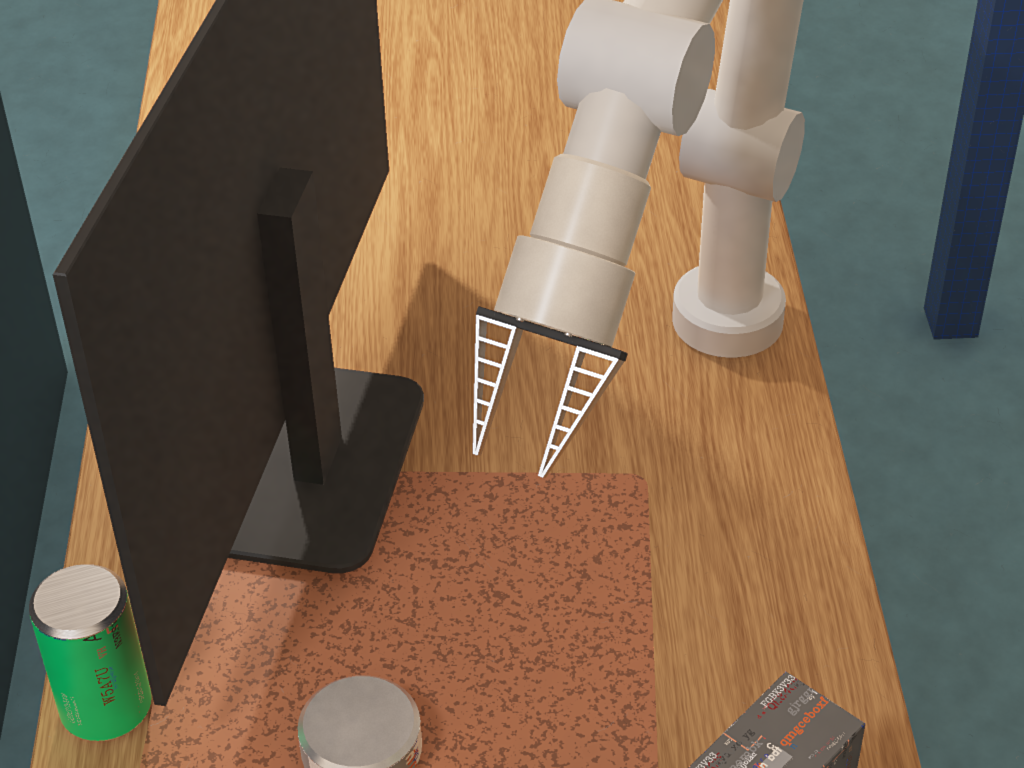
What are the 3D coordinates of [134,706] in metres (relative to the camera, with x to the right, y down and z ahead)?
(-0.266, 0.228, 1.330)

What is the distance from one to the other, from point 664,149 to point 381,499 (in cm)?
54.0

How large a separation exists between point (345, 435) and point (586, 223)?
0.424 metres

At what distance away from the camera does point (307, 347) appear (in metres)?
1.406

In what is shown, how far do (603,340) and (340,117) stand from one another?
1.357 ft

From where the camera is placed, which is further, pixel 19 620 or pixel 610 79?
pixel 19 620

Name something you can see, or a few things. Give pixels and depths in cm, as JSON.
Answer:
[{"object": "can", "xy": [360, 725], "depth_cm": 130.2}]

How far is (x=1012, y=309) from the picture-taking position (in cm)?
302.8

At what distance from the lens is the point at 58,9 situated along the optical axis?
373.2cm

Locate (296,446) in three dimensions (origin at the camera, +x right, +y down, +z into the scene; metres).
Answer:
(-0.169, 0.049, 1.482)

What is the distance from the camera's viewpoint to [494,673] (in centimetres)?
137.7

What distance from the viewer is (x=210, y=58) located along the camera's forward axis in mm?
1193

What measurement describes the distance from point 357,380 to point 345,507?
0.147 meters

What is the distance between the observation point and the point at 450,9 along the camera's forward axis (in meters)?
2.038

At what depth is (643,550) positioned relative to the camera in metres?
1.463

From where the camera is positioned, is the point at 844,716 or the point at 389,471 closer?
the point at 844,716

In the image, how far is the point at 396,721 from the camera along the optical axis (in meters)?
1.304

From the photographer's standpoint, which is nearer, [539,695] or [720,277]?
[539,695]
